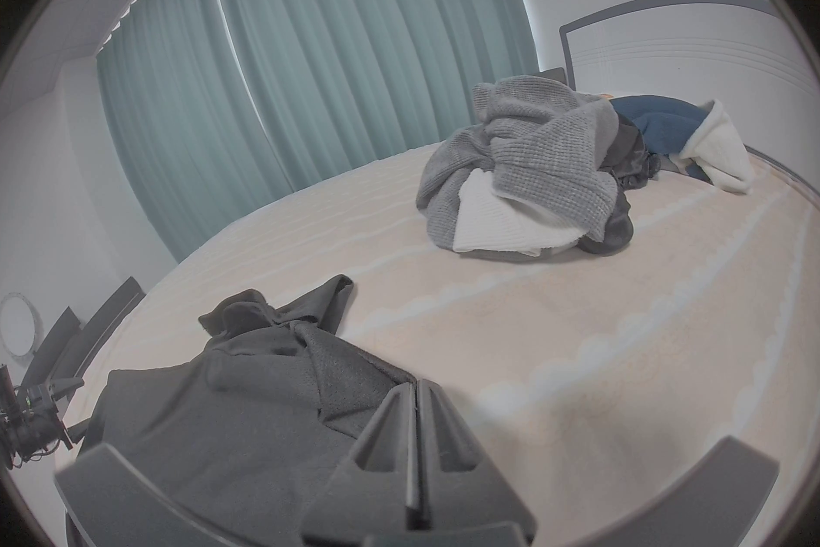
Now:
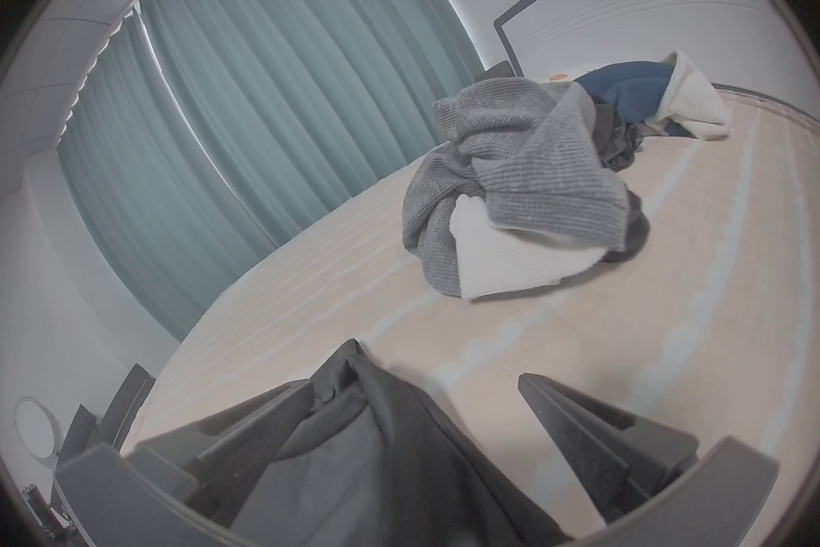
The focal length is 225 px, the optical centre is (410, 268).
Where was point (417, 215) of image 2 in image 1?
[434, 178]
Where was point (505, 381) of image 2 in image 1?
[470, 318]
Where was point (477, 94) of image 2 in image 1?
[513, 86]
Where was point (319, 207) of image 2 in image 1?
[343, 161]
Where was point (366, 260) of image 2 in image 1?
[378, 212]
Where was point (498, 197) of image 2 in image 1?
[502, 168]
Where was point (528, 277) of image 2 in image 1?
[512, 241]
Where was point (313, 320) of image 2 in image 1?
[317, 251]
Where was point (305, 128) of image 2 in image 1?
[349, 83]
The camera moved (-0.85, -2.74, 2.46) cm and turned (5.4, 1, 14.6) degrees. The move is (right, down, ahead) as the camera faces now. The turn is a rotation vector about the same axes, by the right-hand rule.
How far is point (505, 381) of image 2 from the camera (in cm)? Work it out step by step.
Match in image 1: (470, 318)
Lens distortion: too large to triangulate
Depth by eye ≈ 10.7 cm
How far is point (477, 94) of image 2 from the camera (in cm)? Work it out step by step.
Match in image 1: (513, 86)
Lens distortion: too large to triangulate
Depth by eye ≈ 16.6 cm
